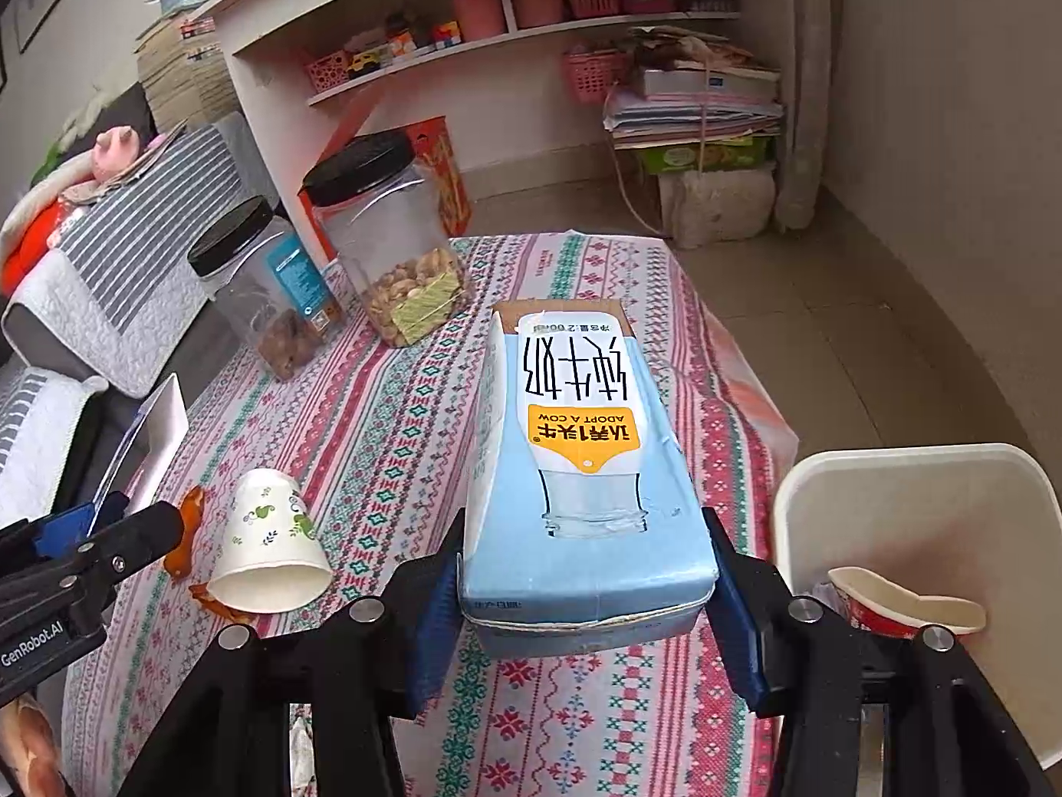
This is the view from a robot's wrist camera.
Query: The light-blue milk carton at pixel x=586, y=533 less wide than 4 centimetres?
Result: no
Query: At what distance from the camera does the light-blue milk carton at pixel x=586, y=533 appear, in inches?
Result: 3.8 inches
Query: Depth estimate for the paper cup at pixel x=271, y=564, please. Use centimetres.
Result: 21.7 centimetres
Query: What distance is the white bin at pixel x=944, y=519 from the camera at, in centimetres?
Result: 29.0 centimetres
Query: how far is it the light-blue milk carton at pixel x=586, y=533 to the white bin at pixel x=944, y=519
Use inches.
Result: 13.7 inches
